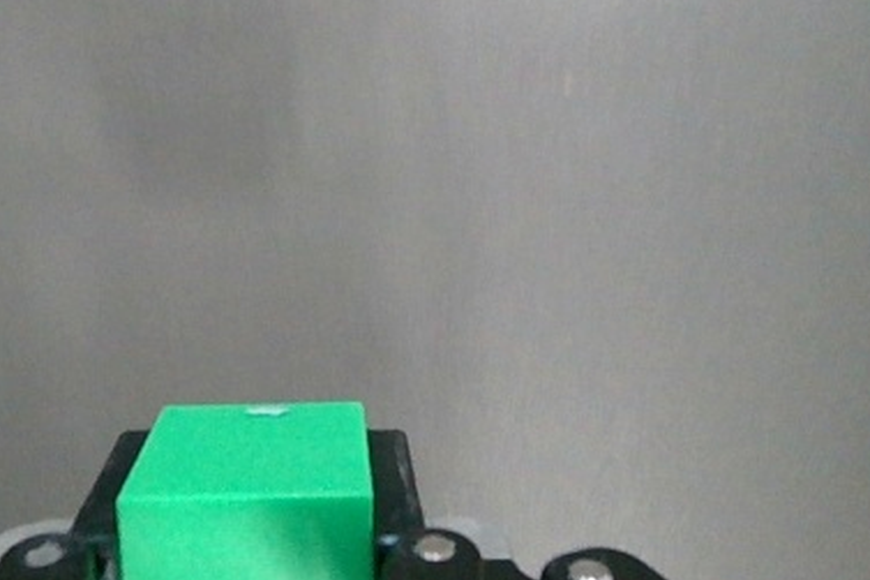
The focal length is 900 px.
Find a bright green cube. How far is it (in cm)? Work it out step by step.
Location: (245, 497)
Endpoints: (124, 568), (373, 562)
Apparent span = sqrt((373 - 124)^2 + (568 - 562)^2) = 249 px
True span: about 3.4 cm
Distance from the camera = focal length * true span / apparent span = 900 * 3.4 / 249 = 12.3 cm
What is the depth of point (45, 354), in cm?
25.6
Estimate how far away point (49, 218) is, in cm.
25.1
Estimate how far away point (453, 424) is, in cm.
25.2
